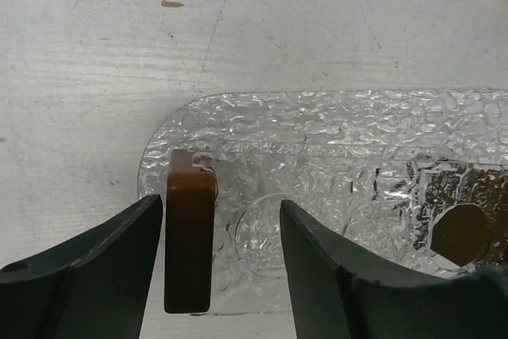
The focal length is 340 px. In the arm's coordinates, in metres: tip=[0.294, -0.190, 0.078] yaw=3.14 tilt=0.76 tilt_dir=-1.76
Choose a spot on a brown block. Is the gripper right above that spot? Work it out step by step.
Brown block: at (189, 249)
Where the gripper would land: (206, 178)
Gap right in the picture ≈ -0.014 m
Gap up in the picture ≈ -0.010 m
Picture right, in the arm's axes = (cos(yaw), sin(yaw)) = (cos(3.14), sin(3.14)) = (-1.000, 0.002)
Picture up, in the arm's axes = (-sin(yaw), cos(yaw)) = (-0.002, -1.000)
Move = gap right × picture right + gap up × picture up = -0.014 × (-1.000, 0.002) + (-0.010) × (-0.002, -1.000) = (0.014, 0.010) m
Target = tip + move = (0.294, -0.190) + (0.014, 0.010) = (0.308, -0.180) m
Distance to move = √(0.014² + 0.010²) = 0.017 m
Lined up (within 0.02 m)? 0.017 < 0.02, so yes
